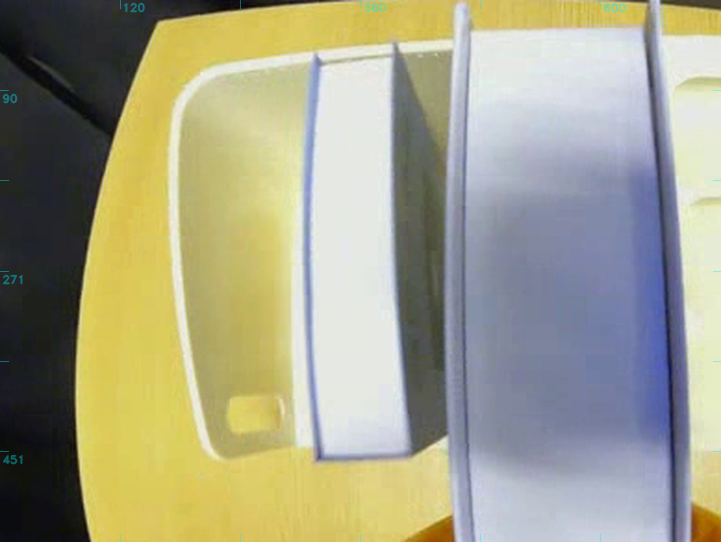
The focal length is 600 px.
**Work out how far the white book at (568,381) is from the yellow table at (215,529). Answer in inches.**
15.6

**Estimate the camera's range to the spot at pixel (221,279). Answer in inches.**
12.7

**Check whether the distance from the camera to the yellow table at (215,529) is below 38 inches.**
yes

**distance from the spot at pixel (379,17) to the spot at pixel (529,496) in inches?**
18.3

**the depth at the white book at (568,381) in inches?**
3.5

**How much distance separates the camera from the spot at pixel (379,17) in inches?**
18.0

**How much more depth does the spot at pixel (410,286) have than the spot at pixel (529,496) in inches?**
4.1

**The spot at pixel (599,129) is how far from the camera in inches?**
3.8

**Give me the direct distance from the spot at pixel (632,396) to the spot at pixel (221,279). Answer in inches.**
10.5

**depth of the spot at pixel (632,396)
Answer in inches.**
3.3

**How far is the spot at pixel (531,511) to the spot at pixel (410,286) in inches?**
4.5

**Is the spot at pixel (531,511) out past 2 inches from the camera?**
yes

